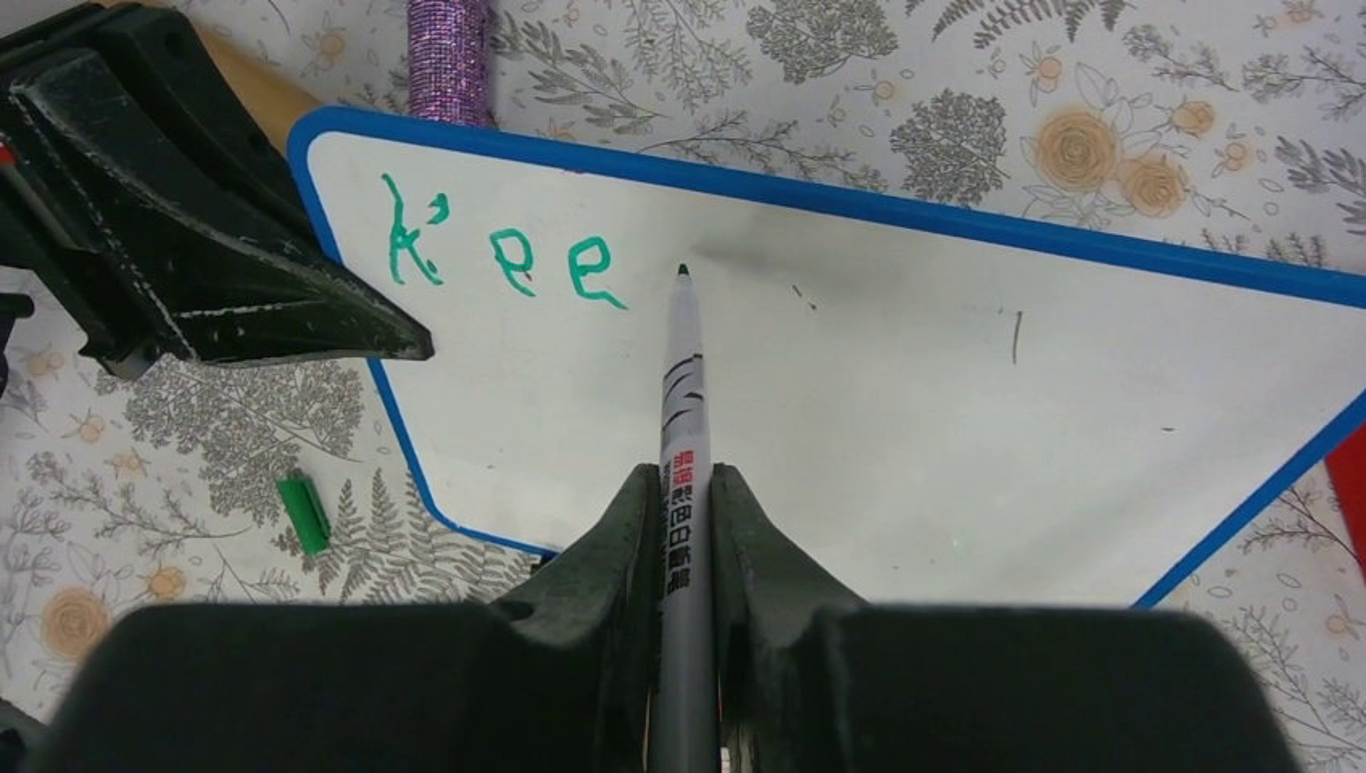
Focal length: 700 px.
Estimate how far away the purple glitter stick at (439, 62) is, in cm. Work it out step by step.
Physical size ≈ 3.5 cm
Edges: (410, 63), (486, 62)
Size in pixels = √((486 - 410)² + (63 - 62)²) = 76 px
Depth = focal length × physical size / size in pixels = 700 × 3.5 / 76 = 32.2 cm
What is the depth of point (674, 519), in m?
0.12
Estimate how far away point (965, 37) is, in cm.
34.4
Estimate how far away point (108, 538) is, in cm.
37.1
